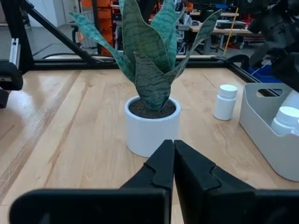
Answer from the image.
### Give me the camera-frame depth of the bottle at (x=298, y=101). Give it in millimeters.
353 mm

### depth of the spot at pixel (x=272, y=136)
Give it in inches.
12.0 in

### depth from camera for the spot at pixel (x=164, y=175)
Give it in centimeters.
6.5 cm

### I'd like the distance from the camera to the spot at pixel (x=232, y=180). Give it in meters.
0.061 m

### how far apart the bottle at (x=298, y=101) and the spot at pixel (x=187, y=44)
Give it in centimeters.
212.4 cm

